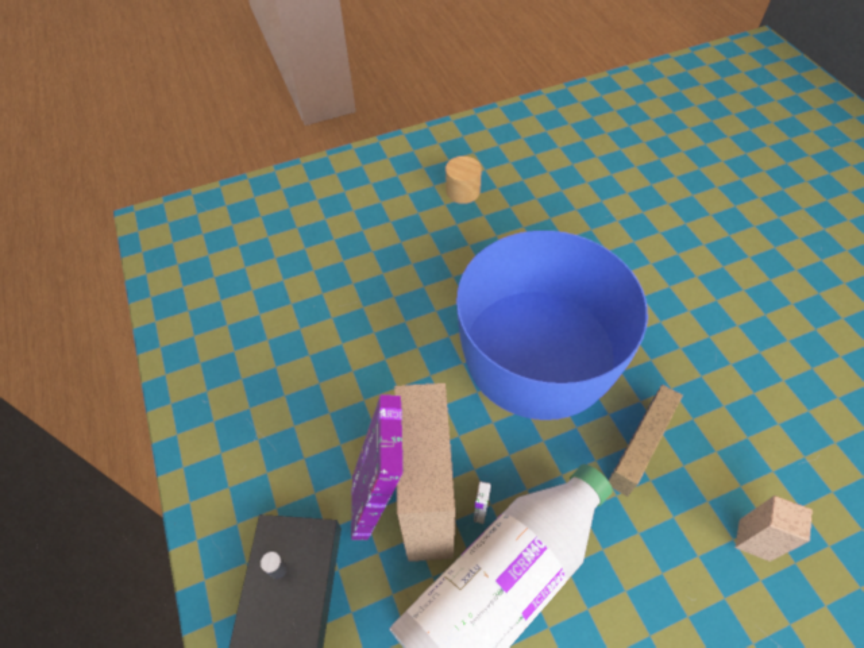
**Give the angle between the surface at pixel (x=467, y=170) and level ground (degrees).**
about 0 degrees

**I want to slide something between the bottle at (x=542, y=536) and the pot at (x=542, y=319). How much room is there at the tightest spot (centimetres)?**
about 4.9 cm

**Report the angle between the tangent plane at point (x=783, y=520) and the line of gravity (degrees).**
about 90 degrees

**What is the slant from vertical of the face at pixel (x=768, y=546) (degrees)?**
about 0 degrees

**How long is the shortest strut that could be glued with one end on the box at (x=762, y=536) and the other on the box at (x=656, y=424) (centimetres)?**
about 8.0 cm

